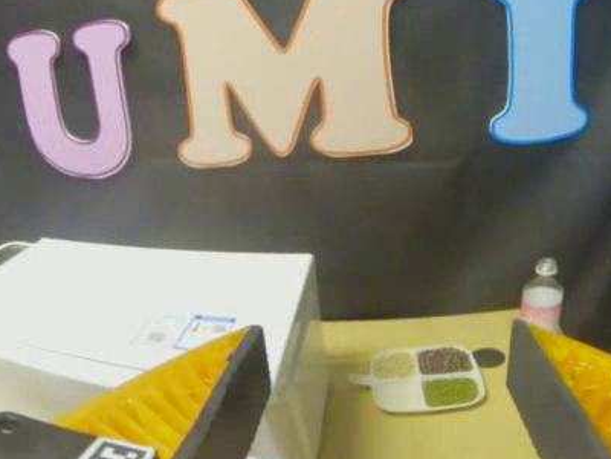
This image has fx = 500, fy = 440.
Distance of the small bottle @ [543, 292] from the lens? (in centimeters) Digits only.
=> 60.2
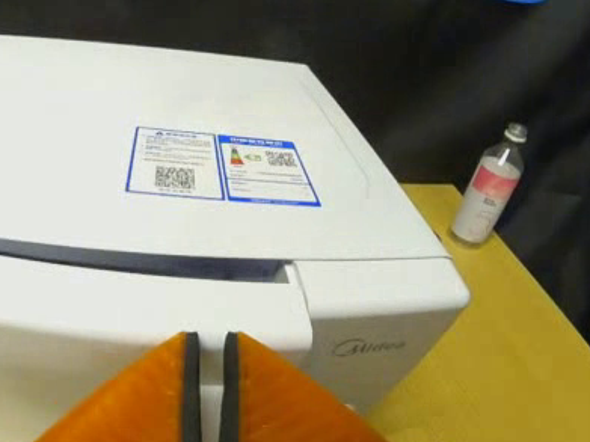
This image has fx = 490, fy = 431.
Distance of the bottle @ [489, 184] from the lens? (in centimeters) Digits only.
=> 54.5
